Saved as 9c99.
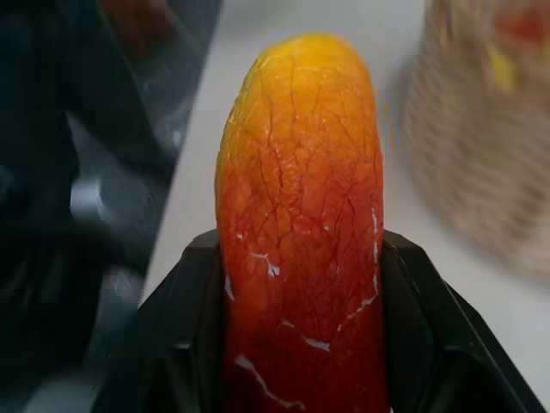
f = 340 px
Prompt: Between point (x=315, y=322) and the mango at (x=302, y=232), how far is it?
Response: 1.7 cm

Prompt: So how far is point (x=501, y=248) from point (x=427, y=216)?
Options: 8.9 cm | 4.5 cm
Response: 4.5 cm

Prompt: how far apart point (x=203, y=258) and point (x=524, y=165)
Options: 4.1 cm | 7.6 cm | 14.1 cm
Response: 14.1 cm

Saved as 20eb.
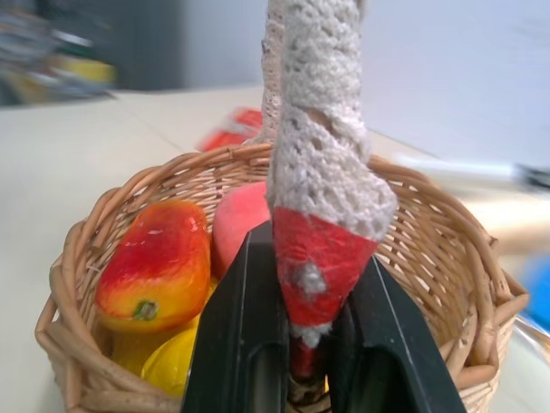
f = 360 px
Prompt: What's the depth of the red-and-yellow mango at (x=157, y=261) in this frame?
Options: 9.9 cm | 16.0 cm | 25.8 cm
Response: 16.0 cm

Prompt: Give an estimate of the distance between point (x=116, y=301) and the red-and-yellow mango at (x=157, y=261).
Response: 2.4 cm

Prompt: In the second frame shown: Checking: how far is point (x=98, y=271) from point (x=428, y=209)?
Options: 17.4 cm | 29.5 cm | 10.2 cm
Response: 17.4 cm

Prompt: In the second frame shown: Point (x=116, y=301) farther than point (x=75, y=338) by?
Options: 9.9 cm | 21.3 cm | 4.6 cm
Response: 4.6 cm

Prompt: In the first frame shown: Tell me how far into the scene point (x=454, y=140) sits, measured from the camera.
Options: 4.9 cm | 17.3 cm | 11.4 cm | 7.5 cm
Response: 17.3 cm

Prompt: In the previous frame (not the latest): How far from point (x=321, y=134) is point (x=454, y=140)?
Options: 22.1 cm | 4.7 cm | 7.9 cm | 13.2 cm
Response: 13.2 cm

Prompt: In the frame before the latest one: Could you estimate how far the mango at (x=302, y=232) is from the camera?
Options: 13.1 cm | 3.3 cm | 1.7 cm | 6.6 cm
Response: 6.6 cm

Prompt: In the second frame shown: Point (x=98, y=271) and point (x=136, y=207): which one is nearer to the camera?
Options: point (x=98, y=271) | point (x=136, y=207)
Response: point (x=98, y=271)

